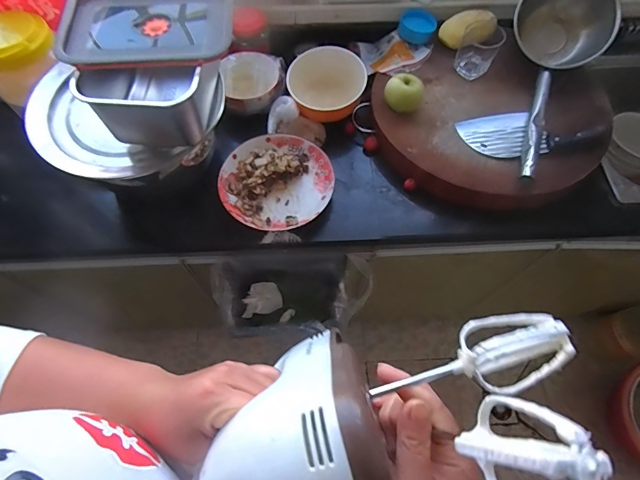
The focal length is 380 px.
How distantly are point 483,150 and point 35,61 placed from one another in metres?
0.752

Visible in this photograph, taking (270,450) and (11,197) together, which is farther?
(11,197)

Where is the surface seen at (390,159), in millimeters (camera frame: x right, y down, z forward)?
(128, -148, 689)

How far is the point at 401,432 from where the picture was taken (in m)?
0.226

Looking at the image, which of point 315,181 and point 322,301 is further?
point 322,301

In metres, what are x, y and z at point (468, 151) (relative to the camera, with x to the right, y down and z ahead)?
(0.262, -0.157, 0.670)

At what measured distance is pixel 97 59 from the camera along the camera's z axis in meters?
0.450

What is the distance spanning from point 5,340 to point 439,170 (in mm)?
603

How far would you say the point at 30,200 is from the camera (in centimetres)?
66.9

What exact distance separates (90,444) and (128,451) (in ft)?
0.085

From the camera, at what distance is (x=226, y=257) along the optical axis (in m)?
0.738

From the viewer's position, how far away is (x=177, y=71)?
1.985 feet

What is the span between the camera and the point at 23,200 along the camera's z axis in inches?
26.31

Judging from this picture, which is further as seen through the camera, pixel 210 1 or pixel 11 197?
pixel 11 197

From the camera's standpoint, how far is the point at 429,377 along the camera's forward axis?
0.230m

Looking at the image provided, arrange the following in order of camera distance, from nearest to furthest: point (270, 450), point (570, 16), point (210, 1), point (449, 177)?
point (270, 450) → point (210, 1) → point (449, 177) → point (570, 16)

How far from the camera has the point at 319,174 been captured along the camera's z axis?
2.237 feet

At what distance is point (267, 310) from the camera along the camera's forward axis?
0.763 m

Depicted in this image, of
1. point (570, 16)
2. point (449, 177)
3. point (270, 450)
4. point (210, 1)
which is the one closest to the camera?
point (270, 450)

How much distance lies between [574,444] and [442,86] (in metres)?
0.711

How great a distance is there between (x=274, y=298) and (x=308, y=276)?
0.272 ft

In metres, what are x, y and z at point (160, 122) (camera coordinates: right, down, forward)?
(-0.205, -0.152, 0.480)

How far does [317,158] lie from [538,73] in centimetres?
44.8
